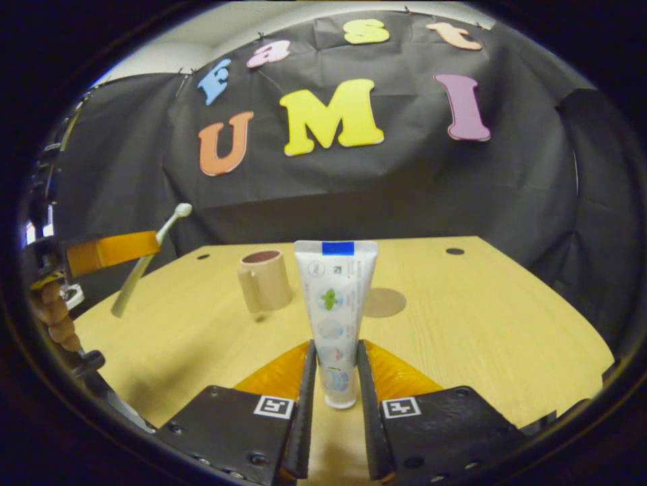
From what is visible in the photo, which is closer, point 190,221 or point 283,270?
point 283,270

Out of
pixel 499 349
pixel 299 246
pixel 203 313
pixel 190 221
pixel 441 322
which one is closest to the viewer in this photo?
pixel 299 246

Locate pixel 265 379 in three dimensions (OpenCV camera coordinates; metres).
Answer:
(-0.032, 0.080, 0.089)

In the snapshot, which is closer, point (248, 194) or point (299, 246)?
point (299, 246)

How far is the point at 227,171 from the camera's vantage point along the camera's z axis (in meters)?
0.808

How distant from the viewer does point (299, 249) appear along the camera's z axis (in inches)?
4.18

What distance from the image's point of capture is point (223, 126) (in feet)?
2.591

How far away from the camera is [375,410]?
0.199 feet

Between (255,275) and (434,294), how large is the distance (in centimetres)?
30.5

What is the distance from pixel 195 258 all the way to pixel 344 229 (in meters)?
0.585

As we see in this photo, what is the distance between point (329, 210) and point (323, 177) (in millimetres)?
132

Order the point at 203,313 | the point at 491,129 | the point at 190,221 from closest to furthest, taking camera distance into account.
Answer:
the point at 203,313
the point at 491,129
the point at 190,221

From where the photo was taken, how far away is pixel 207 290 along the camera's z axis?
17.65 inches

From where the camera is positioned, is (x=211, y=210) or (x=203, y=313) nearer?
(x=203, y=313)

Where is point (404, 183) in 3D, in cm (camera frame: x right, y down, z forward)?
(25.2, -21.5, 62.7)

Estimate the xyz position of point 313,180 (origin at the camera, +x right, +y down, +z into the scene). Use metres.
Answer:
(-0.038, -0.241, 0.708)

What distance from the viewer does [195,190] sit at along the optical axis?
34.35 inches

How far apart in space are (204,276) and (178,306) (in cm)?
17.2

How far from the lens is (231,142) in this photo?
2.582ft

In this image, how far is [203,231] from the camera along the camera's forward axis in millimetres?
906

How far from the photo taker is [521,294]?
0.833 ft

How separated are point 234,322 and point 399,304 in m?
0.279
